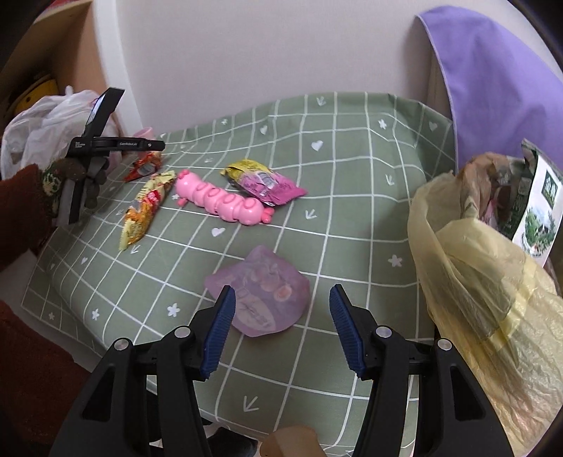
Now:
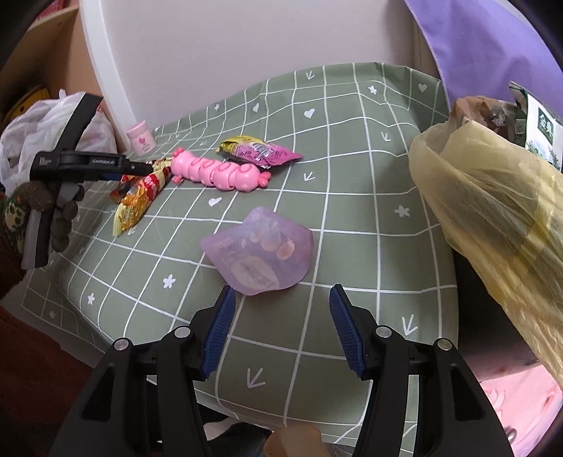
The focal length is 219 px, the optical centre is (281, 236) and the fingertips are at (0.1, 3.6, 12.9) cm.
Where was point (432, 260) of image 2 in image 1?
[415, 314]
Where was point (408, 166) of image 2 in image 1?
[407, 223]
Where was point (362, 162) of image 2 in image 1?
[363, 206]
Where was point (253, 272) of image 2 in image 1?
[252, 312]
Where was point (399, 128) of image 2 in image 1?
[404, 171]
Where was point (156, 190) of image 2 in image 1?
[158, 204]
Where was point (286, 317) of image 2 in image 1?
[280, 356]
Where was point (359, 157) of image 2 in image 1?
[361, 200]
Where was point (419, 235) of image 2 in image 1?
[408, 287]
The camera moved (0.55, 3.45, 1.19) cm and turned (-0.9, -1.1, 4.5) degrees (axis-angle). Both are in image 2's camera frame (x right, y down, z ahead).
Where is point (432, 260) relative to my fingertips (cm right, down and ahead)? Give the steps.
In image 1: (415, 314)
Lens distortion: too large to triangulate
Depth ≈ 13.3 cm
Right of the camera ≈ 11.2 cm
Down from the camera ≈ 1.8 cm
From the fingertips = (right, down, depth) − fingertips = (11.2, 1.8, 13.3) − (0.1, 3.6, 12.9) = (11.1, -1.8, 0.4) cm
Is that point where the fingertips would close? no
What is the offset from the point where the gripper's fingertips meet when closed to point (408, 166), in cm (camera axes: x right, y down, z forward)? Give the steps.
In image 1: (407, 223)
Lens distortion: too large to triangulate
Depth ≈ 18.9 cm
Right of the camera ≈ 13.1 cm
Down from the camera ≈ -7.2 cm
From the fingertips = (right, down, depth) − fingertips = (13.1, -7.2, 18.9) − (0.1, 3.6, 12.9) = (13.0, -10.8, 6.0) cm
Is that point where the fingertips would close? no
